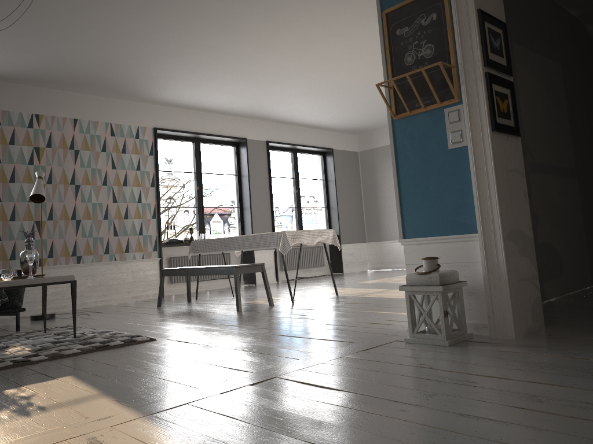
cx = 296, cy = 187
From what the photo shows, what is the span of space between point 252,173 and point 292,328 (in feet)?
18.6

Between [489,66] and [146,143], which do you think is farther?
[146,143]

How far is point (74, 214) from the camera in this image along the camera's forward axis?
7.01 m

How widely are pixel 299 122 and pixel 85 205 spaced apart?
4.35 meters

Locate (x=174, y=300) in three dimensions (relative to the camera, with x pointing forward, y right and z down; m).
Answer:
(7.06, -1.69, 1.56)

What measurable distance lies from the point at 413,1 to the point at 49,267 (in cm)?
565

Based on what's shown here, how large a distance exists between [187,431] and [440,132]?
7.52ft

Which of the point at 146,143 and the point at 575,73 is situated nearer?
the point at 575,73

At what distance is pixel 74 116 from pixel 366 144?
6224 millimetres

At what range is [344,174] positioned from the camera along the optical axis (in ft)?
36.2

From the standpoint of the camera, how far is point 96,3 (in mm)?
4787

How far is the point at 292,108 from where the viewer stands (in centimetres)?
892

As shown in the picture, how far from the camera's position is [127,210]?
297 inches

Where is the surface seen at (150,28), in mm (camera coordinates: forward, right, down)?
(5401, -1535, -1673)

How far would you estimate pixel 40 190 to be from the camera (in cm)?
575

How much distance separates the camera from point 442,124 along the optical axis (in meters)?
3.22

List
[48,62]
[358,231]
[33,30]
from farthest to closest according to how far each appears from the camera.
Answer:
[358,231] > [48,62] > [33,30]

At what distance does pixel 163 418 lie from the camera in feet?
6.23

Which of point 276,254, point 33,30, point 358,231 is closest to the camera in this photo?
point 33,30

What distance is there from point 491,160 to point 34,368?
293 centimetres

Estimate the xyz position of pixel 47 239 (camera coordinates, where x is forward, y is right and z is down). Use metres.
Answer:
(6.73, -3.27, 0.69)

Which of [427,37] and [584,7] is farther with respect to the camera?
[584,7]

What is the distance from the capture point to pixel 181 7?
197 inches
